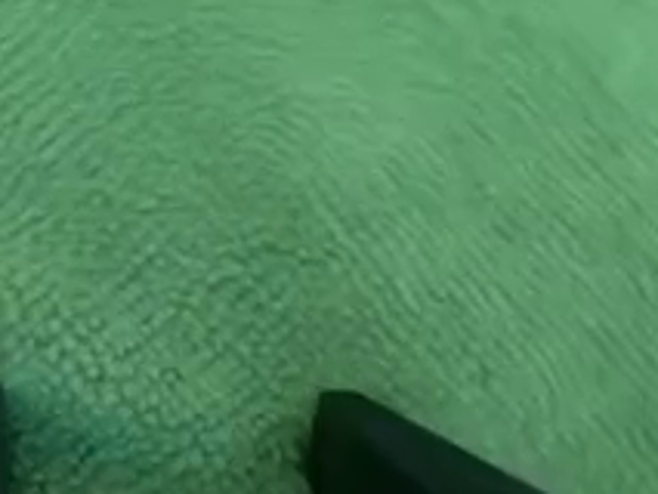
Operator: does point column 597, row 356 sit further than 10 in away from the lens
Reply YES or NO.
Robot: NO
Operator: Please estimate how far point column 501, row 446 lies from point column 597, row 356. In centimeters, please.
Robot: 1.5 cm
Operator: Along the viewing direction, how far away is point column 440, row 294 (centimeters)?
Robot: 11.6 cm
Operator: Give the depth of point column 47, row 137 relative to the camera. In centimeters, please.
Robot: 10.6 cm
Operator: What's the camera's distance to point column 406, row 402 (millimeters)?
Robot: 114 mm
